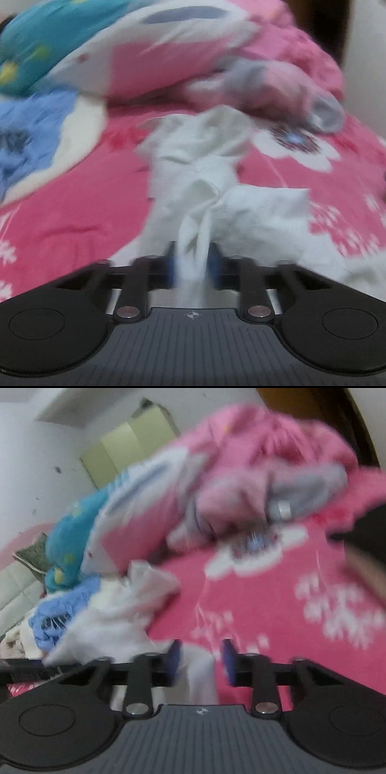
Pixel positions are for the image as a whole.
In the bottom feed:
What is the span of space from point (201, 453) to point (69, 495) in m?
1.619

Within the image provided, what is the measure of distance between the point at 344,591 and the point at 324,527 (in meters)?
0.221

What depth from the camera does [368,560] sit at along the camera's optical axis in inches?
6.31

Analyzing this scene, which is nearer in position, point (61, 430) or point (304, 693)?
point (304, 693)

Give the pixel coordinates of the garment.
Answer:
(121, 622)

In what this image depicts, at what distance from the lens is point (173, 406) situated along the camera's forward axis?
185.6cm

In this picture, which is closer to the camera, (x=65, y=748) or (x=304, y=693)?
(x=65, y=748)

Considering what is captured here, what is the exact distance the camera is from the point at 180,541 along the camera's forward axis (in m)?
0.615

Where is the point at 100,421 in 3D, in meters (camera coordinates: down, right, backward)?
(-1.927, -1.120, -1.966)

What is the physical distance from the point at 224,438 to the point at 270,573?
579 millimetres

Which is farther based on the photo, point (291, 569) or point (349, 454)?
point (349, 454)

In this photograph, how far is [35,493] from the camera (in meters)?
1.331

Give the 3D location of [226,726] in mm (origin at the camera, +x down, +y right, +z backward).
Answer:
(37, 8, -48)

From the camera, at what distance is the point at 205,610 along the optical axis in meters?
0.342

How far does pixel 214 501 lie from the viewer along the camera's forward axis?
18.62 inches

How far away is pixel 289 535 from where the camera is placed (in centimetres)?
42.2

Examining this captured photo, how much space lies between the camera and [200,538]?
578 millimetres

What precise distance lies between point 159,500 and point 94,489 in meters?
1.895
